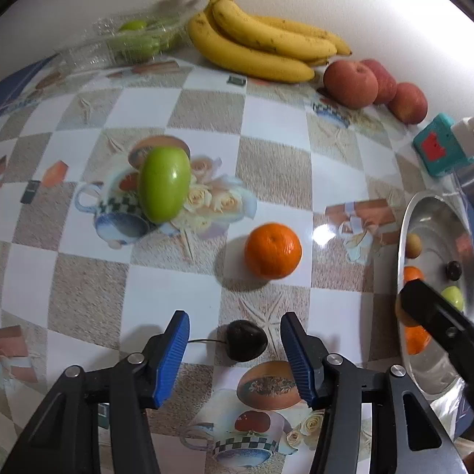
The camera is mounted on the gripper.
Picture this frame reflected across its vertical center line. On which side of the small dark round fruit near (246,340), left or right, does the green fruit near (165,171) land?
right
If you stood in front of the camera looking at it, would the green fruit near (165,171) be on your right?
yes
